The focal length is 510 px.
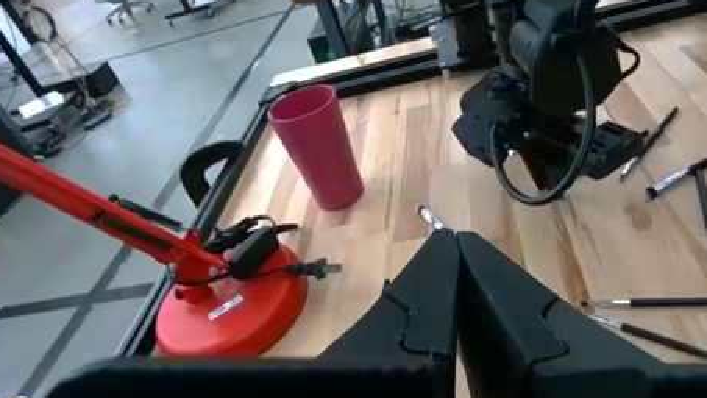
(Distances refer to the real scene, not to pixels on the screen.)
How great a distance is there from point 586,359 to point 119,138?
3.76 meters

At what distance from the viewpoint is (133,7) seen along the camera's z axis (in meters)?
5.64

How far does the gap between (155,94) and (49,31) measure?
1684mm

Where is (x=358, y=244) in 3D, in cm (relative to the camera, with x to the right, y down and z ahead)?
(0.7, 4.7, 53.7)

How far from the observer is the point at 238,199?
695mm

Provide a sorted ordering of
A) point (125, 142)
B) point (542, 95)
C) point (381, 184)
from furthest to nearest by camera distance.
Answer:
point (125, 142) > point (381, 184) > point (542, 95)

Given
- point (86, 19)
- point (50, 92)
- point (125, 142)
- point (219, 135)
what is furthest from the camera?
point (86, 19)

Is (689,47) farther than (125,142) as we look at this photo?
No

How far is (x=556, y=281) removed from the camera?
1.345ft

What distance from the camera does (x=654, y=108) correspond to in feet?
1.79

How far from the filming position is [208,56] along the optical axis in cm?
431.7

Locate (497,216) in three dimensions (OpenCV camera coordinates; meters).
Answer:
(0.144, 0.017, 0.496)

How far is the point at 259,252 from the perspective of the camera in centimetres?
50.6

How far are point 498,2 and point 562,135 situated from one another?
0.13 metres

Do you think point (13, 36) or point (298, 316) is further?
point (13, 36)

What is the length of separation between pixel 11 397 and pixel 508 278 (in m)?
2.22

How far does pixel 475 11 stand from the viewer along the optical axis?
29.05 inches

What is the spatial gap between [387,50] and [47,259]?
2265 mm

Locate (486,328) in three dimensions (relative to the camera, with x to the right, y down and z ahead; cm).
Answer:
(2.0, 2.0, 7.6)

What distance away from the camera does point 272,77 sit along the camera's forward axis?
137.73 inches

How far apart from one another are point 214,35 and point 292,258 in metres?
4.75

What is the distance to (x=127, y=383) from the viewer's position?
3.7cm

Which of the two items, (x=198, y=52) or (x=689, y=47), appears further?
(x=198, y=52)
